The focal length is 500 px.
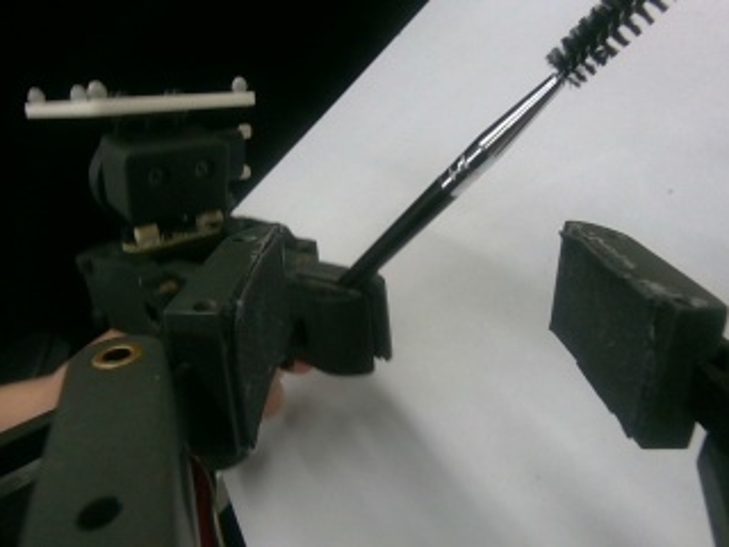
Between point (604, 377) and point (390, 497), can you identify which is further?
point (390, 497)

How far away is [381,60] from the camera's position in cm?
50.7

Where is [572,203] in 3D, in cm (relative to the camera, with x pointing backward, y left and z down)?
(-24.6, -10.6, -3.5)

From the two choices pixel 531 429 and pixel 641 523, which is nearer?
pixel 641 523

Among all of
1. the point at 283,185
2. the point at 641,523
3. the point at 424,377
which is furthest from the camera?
the point at 283,185

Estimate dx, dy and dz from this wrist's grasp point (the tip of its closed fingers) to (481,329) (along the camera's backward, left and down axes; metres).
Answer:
(-0.126, -0.043, 0.018)

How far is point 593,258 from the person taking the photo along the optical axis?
88 millimetres

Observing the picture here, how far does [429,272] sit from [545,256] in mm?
70

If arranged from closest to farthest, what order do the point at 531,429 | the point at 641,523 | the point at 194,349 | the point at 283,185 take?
the point at 194,349, the point at 641,523, the point at 531,429, the point at 283,185

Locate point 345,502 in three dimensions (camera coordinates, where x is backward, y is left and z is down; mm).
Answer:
(-229, 9, 106)

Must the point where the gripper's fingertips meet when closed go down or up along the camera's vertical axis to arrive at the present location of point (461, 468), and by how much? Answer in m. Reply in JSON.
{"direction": "down", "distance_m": 0.072}

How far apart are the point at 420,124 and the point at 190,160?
0.767ft

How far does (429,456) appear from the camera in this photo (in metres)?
0.215

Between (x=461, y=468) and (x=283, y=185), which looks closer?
(x=461, y=468)

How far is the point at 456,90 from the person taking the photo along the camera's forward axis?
0.383m

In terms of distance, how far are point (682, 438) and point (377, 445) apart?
17.6 cm

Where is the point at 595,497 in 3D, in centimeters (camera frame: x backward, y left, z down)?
(-16.4, -7.9, 7.7)

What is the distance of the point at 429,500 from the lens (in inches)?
7.98

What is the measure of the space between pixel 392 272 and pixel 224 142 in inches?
5.40

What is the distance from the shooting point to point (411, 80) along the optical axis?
438 millimetres

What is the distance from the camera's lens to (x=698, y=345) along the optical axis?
70 millimetres

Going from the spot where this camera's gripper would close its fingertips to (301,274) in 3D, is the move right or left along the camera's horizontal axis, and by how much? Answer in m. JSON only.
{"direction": "left", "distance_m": 0.033}

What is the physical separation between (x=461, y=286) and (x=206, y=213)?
5.26 inches

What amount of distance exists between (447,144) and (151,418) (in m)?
0.320

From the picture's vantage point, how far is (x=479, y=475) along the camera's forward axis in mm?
195

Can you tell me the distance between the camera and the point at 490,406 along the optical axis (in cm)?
21.0

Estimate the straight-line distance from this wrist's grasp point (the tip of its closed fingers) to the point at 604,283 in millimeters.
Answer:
40
